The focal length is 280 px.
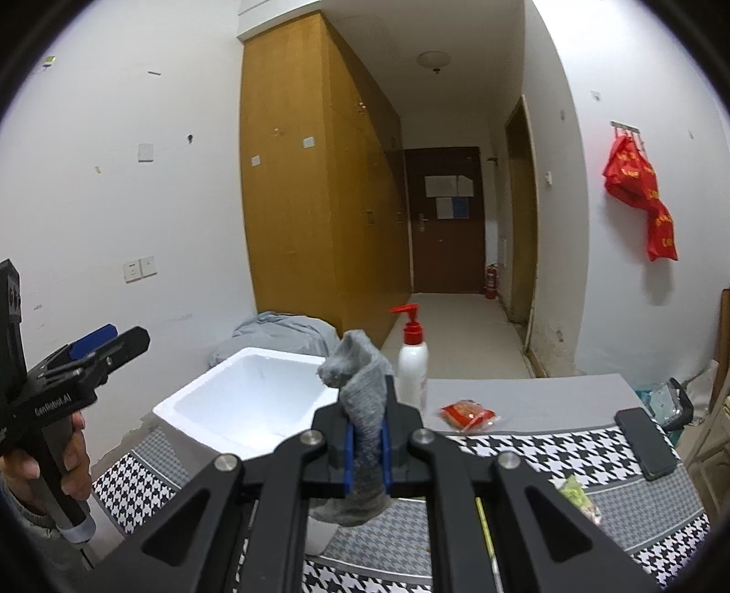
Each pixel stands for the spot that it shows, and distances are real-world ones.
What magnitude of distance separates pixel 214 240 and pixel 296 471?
61.36 inches

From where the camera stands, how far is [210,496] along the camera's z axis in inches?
2.10

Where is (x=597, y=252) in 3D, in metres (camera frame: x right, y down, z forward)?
(1.056, -0.264, 0.932)

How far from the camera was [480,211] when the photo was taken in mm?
3356

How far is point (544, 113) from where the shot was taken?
1.109 meters

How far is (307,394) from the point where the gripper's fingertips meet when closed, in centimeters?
22.7

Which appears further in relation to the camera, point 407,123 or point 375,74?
point 407,123

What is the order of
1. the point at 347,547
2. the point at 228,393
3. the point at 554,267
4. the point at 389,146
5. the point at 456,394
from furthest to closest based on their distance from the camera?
the point at 389,146, the point at 554,267, the point at 456,394, the point at 228,393, the point at 347,547

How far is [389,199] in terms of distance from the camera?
2.647 m

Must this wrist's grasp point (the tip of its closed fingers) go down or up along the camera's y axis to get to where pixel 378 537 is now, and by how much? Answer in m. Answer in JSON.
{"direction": "down", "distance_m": 0.215}

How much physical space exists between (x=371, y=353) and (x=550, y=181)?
1837 millimetres

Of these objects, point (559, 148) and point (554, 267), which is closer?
point (559, 148)

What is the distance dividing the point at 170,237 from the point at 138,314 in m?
0.389

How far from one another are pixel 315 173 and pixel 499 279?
110.39 inches

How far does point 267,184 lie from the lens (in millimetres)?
1424

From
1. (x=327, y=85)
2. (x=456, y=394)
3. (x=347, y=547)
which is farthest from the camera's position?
(x=327, y=85)

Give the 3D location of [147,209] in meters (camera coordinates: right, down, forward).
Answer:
(-0.964, -0.445, 0.895)

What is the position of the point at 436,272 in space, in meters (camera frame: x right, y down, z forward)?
(0.987, -0.534, 3.799)

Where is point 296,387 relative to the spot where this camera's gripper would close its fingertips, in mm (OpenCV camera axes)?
(-88, 61, 208)

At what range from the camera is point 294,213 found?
4.699 feet

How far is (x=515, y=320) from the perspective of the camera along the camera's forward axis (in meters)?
2.585

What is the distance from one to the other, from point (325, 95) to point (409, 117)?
2626 mm

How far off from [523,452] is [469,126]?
3968 mm

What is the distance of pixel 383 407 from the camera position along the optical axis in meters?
0.090

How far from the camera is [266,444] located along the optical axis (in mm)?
365

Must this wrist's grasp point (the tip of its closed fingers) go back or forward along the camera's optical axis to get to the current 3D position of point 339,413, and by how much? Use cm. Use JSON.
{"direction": "back", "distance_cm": 3.8}

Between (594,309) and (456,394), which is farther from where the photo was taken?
(594,309)
